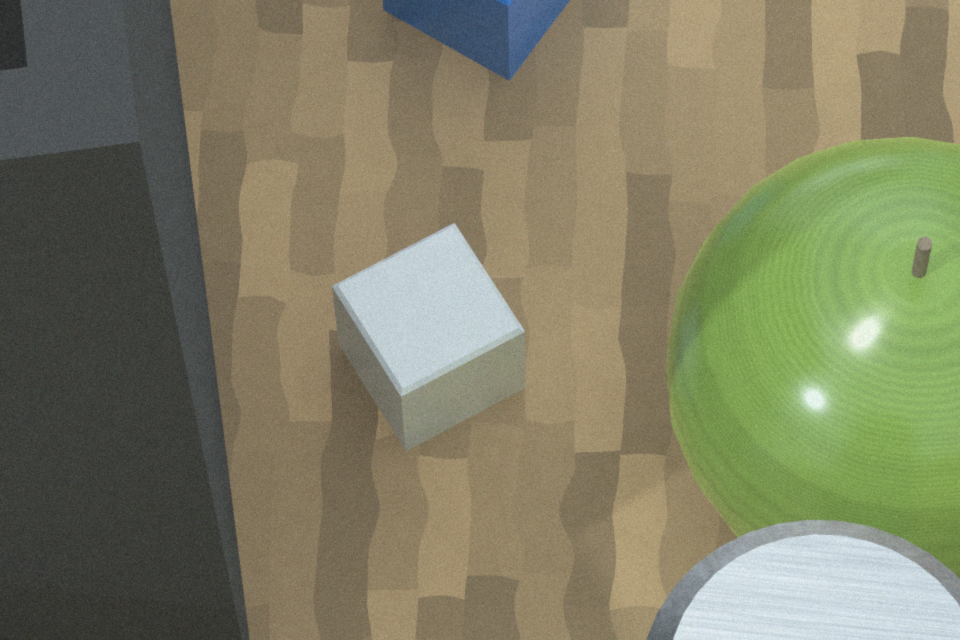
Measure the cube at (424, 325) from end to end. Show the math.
Actual size ≈ 3.5 cm
Edges: (388, 257), (472, 415)
Apparent size = sqrt((472 - 388)^2 + (415 - 257)^2) = 179 px
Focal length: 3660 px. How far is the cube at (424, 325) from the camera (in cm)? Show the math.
Depth = focal length * actual size / apparent size = 3660 * 3.5 / 179 = 71.6 cm
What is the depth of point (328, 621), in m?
0.666
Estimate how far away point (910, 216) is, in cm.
61.7
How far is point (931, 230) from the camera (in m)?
0.615
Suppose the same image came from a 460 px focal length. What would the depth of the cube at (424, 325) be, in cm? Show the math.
Depth = focal length * actual size / apparent size = 460 * 3.5 / 179 = 9.0 cm
